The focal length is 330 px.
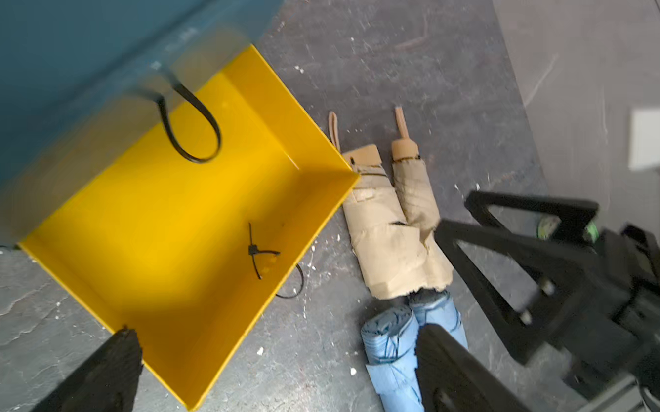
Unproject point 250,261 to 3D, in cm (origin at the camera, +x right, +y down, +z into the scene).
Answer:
(-6.6, 4.2, 27.2)

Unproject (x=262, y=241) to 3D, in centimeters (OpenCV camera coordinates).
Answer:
(-5.9, 2.7, 28.1)

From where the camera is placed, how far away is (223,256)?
26.4 centimetres

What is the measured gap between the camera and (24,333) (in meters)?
0.243

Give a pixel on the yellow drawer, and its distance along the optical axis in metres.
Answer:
[174,211], 0.247 metres

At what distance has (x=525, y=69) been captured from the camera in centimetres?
73.2

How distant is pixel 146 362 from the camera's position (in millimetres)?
182

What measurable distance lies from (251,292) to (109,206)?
118 mm

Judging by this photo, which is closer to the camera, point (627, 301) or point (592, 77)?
point (627, 301)

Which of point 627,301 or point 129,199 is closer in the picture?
point 627,301

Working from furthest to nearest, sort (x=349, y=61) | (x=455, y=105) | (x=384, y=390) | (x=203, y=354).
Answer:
(x=455, y=105) > (x=349, y=61) > (x=384, y=390) > (x=203, y=354)

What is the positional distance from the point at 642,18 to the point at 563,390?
56.2 centimetres

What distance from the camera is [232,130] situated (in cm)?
27.9

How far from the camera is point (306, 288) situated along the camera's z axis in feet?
1.256

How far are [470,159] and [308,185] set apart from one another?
353 mm

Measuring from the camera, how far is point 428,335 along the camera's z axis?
100mm

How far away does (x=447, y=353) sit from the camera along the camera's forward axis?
91 millimetres

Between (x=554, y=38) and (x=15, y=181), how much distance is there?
0.847 meters
